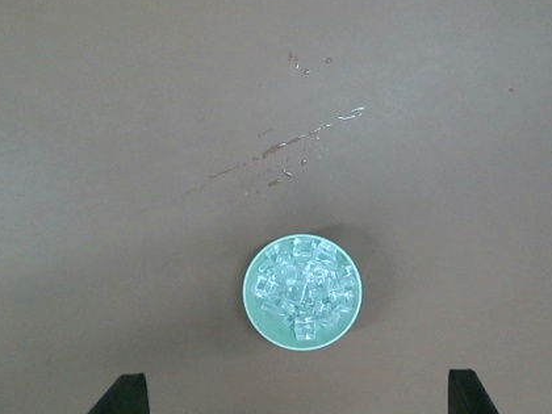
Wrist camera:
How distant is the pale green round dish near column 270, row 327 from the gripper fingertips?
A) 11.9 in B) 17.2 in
B
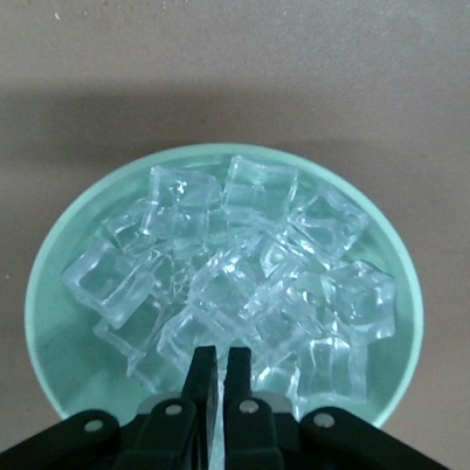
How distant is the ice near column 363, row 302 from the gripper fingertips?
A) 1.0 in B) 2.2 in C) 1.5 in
B
